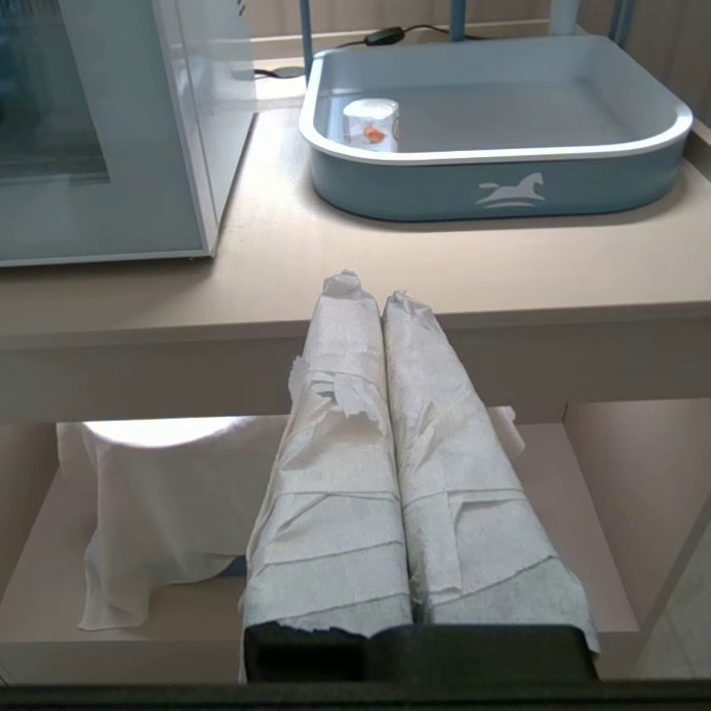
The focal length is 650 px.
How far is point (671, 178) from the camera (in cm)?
54.9
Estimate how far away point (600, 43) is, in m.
0.742
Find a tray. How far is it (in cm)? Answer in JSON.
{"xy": [542, 126], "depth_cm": 69.1}
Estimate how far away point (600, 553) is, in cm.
84.4
